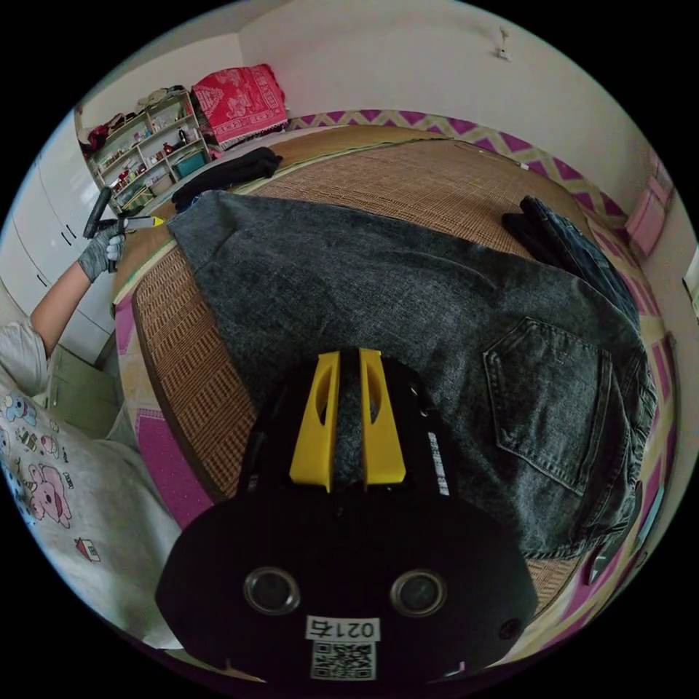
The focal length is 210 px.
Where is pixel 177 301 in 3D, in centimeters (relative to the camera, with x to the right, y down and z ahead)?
(-35.1, -10.9, 32.2)

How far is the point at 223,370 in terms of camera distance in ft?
0.824

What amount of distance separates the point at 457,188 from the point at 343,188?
1.117ft

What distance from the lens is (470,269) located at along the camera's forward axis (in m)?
0.273

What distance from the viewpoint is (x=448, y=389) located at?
222 millimetres

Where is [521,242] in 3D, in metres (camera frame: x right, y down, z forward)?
(0.376, -0.247, 0.322)

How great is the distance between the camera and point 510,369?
0.213 m

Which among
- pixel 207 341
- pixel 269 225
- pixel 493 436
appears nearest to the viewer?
pixel 493 436

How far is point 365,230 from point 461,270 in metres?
0.182

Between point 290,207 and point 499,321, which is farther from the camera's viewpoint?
point 290,207

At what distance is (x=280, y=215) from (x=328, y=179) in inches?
9.40

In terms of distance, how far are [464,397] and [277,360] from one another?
0.224m

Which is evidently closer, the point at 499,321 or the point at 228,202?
the point at 499,321

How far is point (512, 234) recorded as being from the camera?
0.338 meters

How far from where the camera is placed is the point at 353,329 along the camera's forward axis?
0.256 m

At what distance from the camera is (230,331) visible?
0.868 ft

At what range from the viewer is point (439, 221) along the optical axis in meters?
0.354

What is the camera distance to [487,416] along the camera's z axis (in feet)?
0.653

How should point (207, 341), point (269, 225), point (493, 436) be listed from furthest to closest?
1. point (269, 225)
2. point (207, 341)
3. point (493, 436)

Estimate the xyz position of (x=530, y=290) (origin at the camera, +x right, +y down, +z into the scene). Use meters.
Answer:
(0.274, -0.099, 0.236)

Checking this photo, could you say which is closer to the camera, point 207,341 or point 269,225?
point 207,341

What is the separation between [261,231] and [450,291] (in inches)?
15.22

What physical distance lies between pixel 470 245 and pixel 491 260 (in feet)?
0.149
